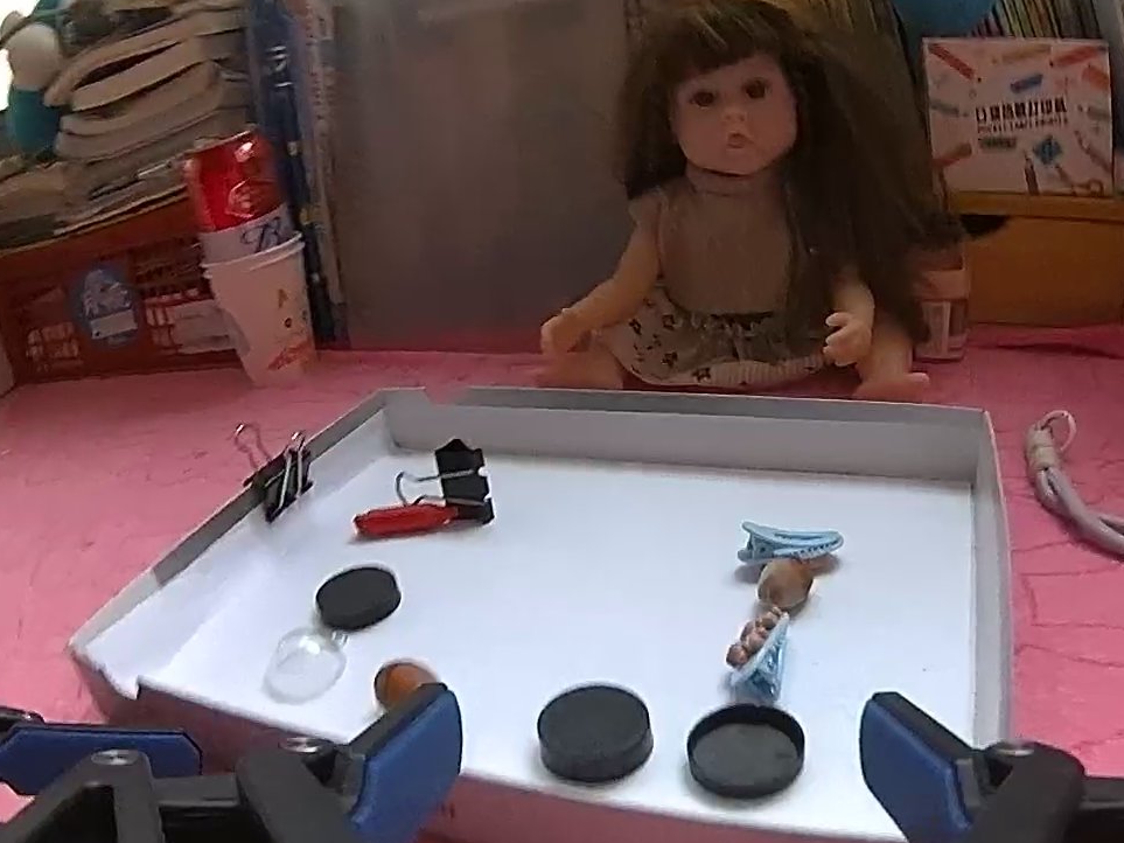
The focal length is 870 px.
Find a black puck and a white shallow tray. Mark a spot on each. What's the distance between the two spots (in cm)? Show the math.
Black puck: pixel (592, 730), depth ≈ 24.9 cm
White shallow tray: pixel (605, 572), depth ≈ 33.6 cm
Difference across the image ≈ 3.9 cm
Depth difference = 33.6 - 24.9 = 8.7 cm
Straight-line distance = √(difference across the image² + depth difference²) = √(3.9² + 8.7²) = 9.5 cm
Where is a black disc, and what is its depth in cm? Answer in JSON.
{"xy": [364, 593], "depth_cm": 32.1}
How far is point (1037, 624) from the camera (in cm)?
28.5
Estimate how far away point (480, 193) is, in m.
0.574
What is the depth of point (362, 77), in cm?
55.6
